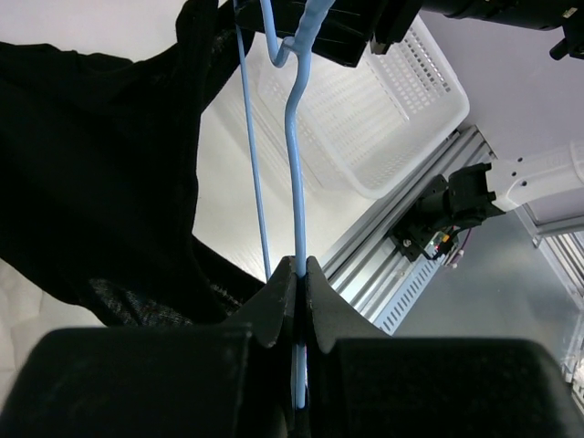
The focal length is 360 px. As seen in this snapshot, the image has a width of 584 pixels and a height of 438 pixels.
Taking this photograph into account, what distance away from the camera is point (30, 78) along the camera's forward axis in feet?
1.156

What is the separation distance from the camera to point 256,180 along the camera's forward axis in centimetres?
49.3

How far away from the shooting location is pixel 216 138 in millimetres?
489

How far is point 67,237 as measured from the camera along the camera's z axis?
333 mm

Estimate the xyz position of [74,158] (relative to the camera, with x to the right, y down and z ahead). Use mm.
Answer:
(-218, -60, 346)

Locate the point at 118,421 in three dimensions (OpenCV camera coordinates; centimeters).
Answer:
(-1.5, 1.7, 2.9)

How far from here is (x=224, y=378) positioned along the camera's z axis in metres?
0.033

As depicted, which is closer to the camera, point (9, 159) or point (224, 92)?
point (9, 159)

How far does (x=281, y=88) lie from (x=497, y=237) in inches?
22.62

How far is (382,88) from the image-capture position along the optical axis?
68.3 cm

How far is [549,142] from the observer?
2.403 feet

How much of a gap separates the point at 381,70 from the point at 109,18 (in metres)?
0.465

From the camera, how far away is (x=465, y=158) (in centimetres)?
76.8

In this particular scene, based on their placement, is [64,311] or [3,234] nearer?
[3,234]

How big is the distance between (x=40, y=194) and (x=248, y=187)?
24.1cm

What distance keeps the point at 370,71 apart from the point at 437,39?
19.4cm

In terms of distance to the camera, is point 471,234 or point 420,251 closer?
point 420,251
